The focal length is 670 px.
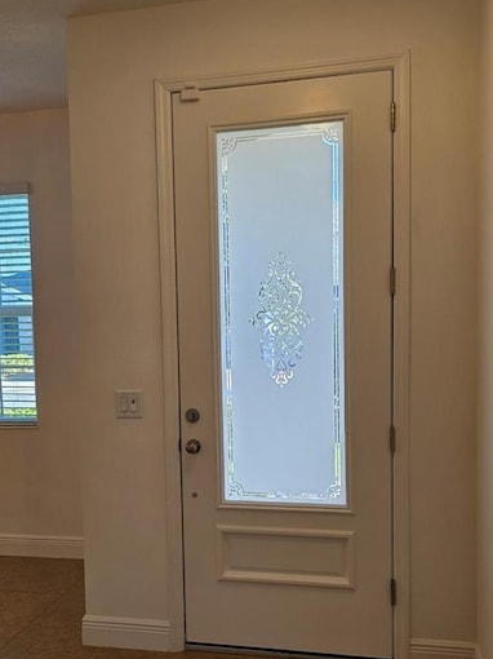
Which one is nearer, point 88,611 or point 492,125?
point 492,125

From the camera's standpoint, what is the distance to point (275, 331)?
2.69 m

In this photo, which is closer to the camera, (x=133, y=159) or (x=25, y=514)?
(x=133, y=159)

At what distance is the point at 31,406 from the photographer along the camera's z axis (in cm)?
399

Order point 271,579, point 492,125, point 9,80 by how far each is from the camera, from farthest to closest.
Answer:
point 9,80, point 271,579, point 492,125

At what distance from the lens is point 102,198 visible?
2.79 metres

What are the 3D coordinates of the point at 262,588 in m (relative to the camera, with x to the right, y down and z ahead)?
(0.07, 1.08, 2.73)

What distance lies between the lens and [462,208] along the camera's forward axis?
8.42ft

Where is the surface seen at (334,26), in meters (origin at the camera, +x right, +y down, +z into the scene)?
(0.33, -1.14, 2.65)

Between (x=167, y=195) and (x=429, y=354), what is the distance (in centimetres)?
120

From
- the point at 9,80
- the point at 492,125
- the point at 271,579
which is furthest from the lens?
the point at 9,80

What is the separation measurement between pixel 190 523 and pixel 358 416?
32.8 inches

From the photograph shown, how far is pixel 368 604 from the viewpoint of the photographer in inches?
104

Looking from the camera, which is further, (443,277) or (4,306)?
(4,306)

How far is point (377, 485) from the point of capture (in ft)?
8.64

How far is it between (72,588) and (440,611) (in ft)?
6.35

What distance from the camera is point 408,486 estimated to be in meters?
2.60

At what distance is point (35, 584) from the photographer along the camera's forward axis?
353 centimetres

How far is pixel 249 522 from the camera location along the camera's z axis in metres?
2.73

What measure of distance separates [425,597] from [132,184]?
2.02m

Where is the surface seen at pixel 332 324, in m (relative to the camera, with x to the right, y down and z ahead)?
(0.33, -0.01, 2.66)

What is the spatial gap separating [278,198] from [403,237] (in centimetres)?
50

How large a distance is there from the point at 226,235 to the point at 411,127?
792 mm
